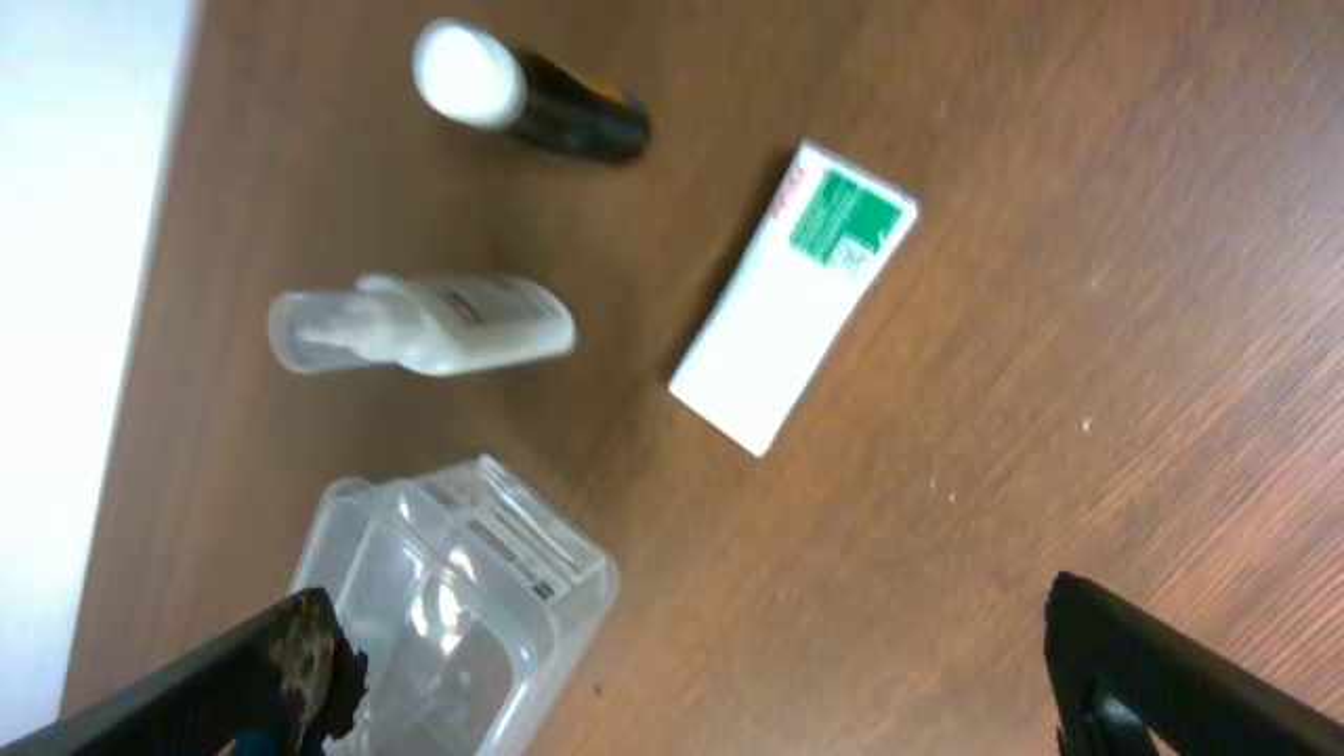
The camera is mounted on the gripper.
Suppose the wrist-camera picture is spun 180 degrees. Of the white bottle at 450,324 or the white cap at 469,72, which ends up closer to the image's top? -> the white bottle
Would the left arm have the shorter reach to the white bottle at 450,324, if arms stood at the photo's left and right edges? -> yes
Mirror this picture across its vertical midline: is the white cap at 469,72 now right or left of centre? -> right
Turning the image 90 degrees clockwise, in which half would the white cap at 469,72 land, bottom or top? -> top
